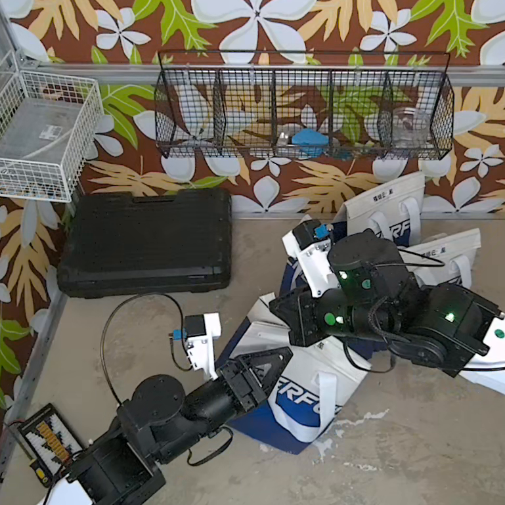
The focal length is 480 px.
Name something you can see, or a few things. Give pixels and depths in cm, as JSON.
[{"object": "black connector board", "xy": [50, 442], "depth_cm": 85.3}, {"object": "white wire basket", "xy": [36, 146], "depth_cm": 84.8}]
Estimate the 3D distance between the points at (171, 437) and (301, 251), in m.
0.260
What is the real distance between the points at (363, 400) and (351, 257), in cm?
50.2
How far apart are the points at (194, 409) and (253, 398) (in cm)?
7.3
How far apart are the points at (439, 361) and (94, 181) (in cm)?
100.3
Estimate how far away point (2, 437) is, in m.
0.909
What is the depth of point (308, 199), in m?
1.245
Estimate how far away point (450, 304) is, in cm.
47.9
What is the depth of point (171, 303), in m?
0.552
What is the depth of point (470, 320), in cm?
47.7
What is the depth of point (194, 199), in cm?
117.1
